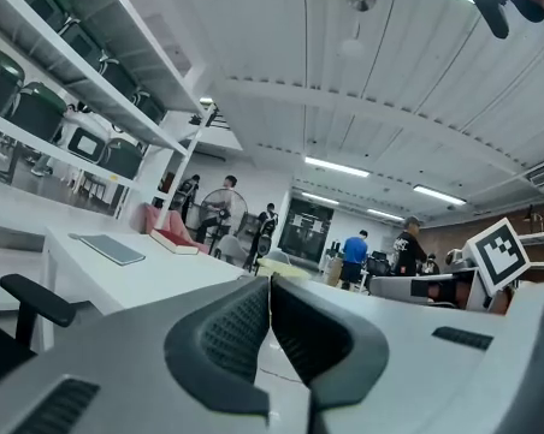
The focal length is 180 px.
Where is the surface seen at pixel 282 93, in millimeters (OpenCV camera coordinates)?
(144, -1651, 2098)

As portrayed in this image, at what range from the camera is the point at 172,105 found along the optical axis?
1.457m

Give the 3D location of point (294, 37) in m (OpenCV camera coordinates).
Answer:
(0.242, -1.818, 1.330)

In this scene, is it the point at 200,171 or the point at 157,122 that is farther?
the point at 200,171

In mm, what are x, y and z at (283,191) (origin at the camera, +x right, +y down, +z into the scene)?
(313, -685, 4935)

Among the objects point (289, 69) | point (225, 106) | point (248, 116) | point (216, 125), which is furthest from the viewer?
point (216, 125)

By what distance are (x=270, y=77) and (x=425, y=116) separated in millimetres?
2165

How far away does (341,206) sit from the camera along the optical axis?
5519 millimetres

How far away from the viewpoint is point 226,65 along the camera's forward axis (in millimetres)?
1934

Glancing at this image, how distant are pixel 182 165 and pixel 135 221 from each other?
83.0 cm

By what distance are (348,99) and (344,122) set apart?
0.560 m

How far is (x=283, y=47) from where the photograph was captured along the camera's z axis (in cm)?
148.5

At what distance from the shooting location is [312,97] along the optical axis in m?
2.036

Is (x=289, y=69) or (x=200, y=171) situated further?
(x=200, y=171)

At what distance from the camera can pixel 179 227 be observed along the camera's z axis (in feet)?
7.218

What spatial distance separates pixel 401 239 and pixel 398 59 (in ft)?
7.017

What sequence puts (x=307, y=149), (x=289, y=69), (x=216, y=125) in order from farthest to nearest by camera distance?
(x=216, y=125), (x=307, y=149), (x=289, y=69)

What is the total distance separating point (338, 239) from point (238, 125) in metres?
4.329

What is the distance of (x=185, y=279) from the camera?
2.165 ft

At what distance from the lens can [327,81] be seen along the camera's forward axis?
1.813m

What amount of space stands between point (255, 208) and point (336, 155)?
8.240 ft

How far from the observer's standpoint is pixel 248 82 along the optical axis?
2.151 m

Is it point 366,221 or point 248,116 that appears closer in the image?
point 248,116
